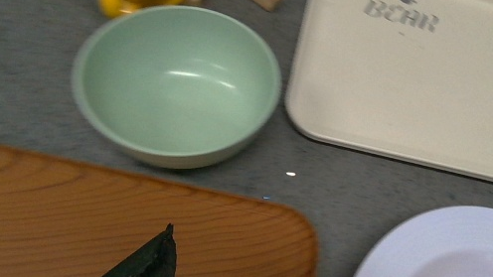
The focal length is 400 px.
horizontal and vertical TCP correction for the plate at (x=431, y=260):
Right 0.08 meters / down 0.12 meters.
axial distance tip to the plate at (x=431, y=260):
0.13 meters.
